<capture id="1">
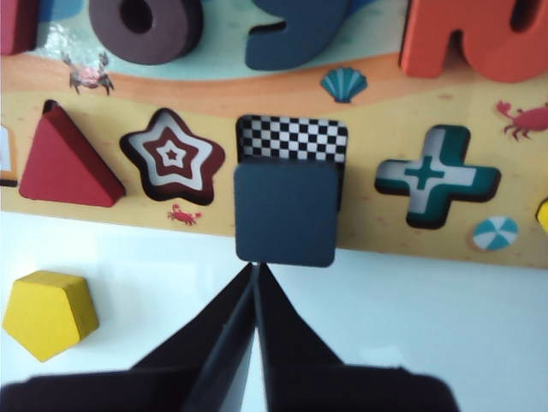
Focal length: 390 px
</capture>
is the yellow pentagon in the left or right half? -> left
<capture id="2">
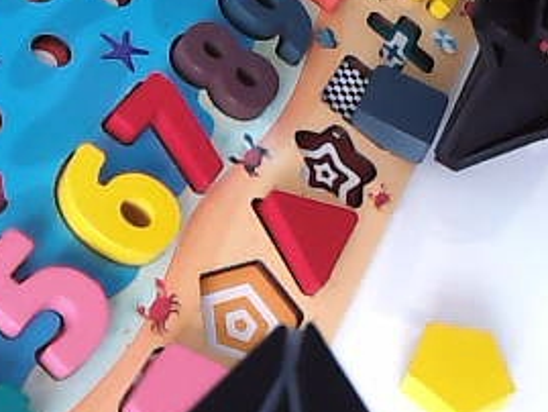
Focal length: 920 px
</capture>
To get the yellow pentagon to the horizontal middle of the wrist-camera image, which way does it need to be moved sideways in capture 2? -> left
